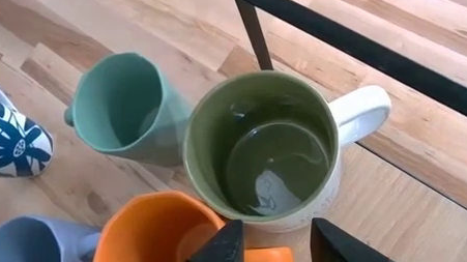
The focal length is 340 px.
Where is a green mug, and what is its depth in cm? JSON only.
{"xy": [127, 113], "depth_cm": 34.5}
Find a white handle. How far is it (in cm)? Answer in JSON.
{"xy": [359, 109], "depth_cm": 20.1}
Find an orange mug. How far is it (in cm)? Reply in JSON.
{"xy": [164, 226], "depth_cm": 24.9}
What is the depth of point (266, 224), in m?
0.195
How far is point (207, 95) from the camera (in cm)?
21.5
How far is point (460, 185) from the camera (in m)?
0.291
